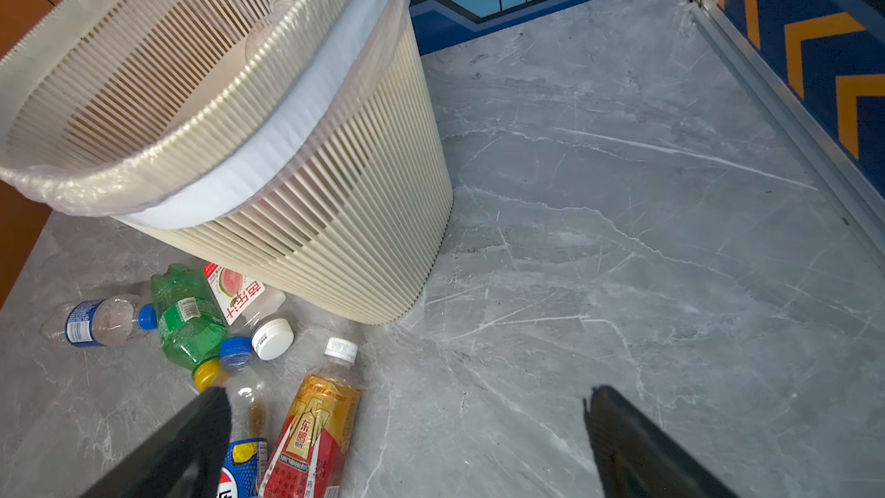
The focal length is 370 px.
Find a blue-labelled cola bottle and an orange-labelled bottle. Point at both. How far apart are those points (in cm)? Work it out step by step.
Blue-labelled cola bottle: at (237, 483), depth: about 30.8 cm
Orange-labelled bottle: at (316, 434), depth: about 30.4 cm
Gap in the image plane: about 7.9 cm
Depth gap = 30.8 - 30.4 = 0.4 cm
Distance = sqrt(gap in the image plane^2 + depth gap^2) = sqrt(7.9^2 + 0.4^2) = 7.9 cm
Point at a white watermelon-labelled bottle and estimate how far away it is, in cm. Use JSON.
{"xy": [243, 297], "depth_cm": 40.5}
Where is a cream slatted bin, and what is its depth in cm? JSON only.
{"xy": [351, 196], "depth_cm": 22.9}
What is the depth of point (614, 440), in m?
0.083
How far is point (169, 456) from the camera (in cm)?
7.2
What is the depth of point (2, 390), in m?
0.520
